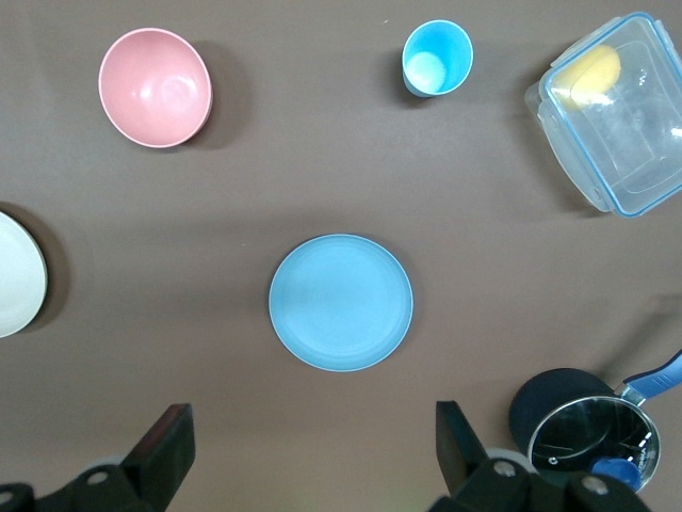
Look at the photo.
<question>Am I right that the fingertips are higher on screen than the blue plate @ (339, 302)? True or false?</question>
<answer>false</answer>
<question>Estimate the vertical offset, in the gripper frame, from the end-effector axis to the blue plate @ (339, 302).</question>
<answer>down by 5.5 centimeters</answer>
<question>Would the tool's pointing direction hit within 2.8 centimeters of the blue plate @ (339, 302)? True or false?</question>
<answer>false</answer>
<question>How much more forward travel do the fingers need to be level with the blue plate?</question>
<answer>42.9 centimeters</answer>
